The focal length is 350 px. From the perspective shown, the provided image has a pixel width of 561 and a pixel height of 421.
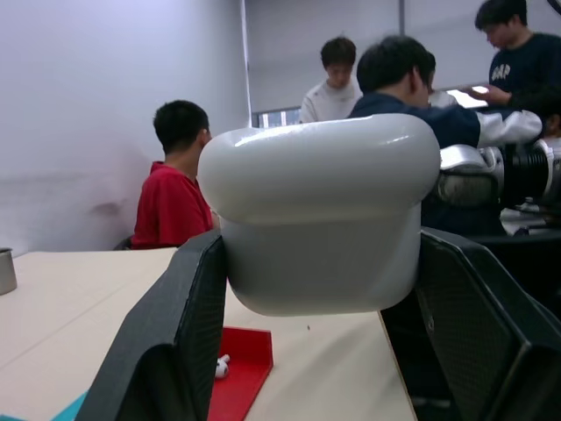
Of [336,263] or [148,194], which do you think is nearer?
[336,263]

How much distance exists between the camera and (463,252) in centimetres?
7.5

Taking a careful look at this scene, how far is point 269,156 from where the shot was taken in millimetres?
76

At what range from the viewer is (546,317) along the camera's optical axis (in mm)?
60

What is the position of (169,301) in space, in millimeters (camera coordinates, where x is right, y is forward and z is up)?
(-21, 65, -17)

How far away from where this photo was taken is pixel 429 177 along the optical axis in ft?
0.25

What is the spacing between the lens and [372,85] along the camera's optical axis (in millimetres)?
955

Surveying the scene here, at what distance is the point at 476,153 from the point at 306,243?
33.6 cm

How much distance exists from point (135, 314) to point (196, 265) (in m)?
0.02

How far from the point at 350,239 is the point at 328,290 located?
0.01 meters

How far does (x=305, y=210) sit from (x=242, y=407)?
0.28 metres

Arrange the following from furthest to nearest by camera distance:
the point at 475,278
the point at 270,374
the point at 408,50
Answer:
1. the point at 408,50
2. the point at 270,374
3. the point at 475,278

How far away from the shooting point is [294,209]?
3.08 inches

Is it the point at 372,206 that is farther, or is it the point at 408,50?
the point at 408,50

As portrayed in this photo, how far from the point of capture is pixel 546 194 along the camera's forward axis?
0.33m

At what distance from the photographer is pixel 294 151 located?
0.07 meters

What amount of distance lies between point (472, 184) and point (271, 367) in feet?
0.89

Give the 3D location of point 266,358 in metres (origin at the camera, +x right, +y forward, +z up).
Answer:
(-0.014, 0.340, -0.146)

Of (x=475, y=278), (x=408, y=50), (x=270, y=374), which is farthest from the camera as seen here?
(x=408, y=50)

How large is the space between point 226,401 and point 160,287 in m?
0.28

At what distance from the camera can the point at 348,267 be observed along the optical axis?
86mm

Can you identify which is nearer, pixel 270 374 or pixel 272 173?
pixel 272 173

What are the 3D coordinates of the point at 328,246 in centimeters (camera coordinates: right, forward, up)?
(1.2, 8.5, -0.9)
